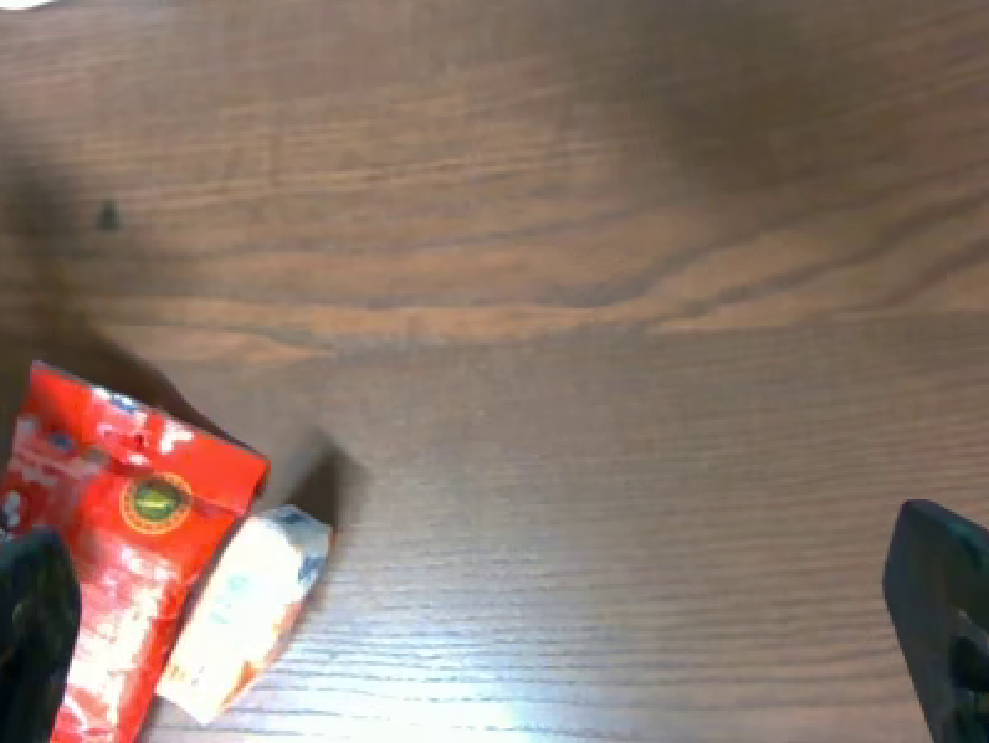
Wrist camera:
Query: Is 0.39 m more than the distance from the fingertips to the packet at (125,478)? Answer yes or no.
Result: yes
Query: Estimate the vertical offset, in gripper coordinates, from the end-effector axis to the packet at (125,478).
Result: 0.145 m down
